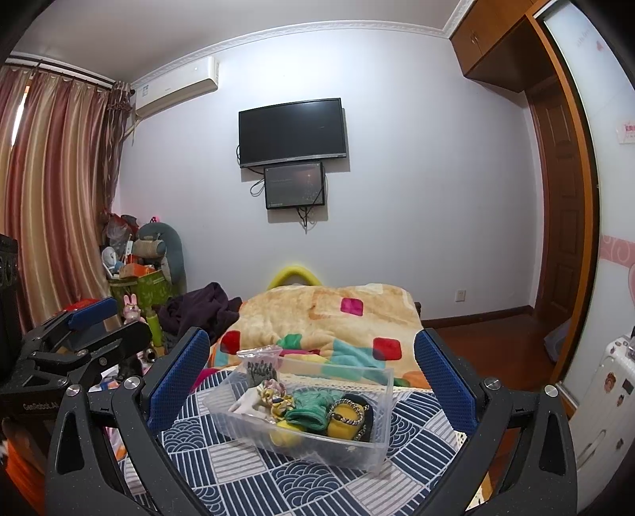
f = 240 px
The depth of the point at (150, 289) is 1.45 metres.
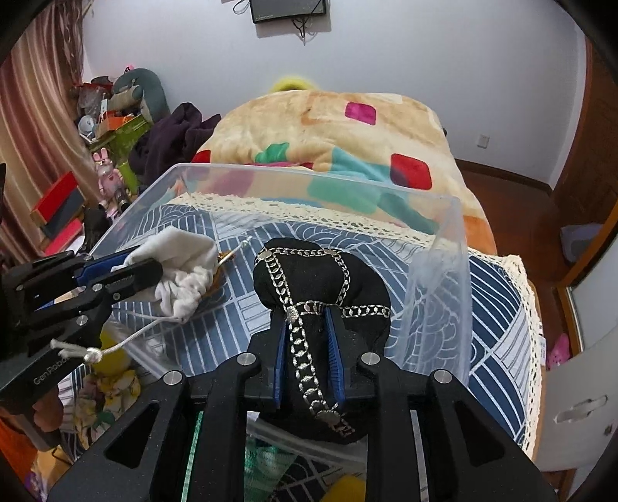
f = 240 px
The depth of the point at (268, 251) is 0.13 metres.
